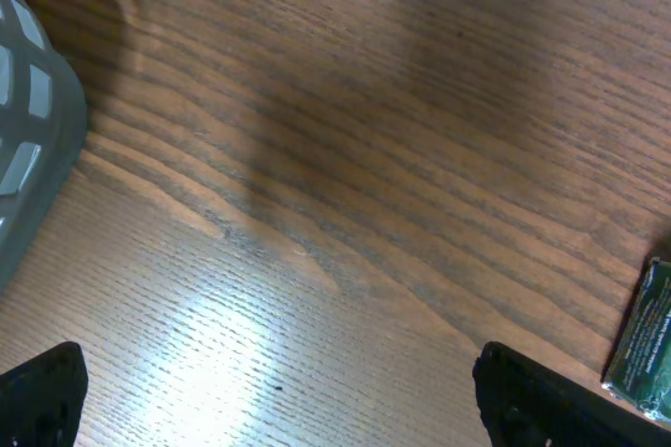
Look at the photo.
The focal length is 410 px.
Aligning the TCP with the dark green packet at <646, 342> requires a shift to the right.
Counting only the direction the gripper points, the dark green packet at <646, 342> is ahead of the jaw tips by 62 mm.
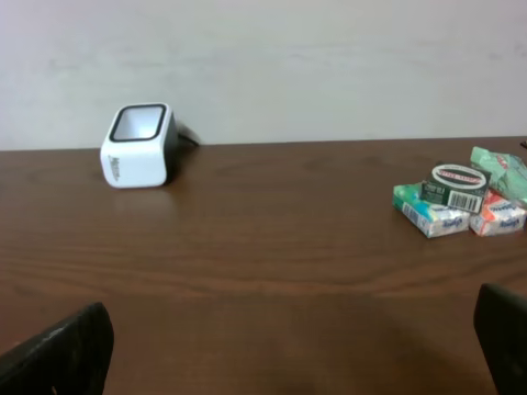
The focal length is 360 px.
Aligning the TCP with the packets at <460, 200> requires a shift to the right.
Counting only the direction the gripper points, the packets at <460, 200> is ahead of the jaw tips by 265 mm.
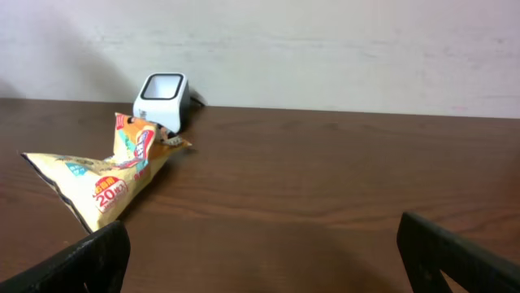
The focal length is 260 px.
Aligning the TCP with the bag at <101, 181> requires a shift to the left.
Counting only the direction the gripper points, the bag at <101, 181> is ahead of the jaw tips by 184 mm.
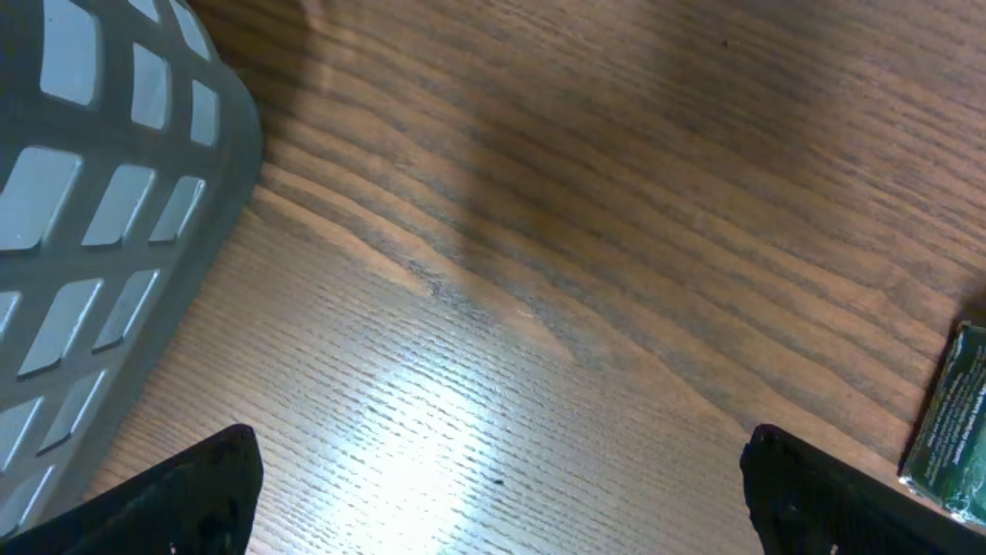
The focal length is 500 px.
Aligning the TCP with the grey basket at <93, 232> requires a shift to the left.
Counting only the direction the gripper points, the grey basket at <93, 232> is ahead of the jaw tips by 45 mm.
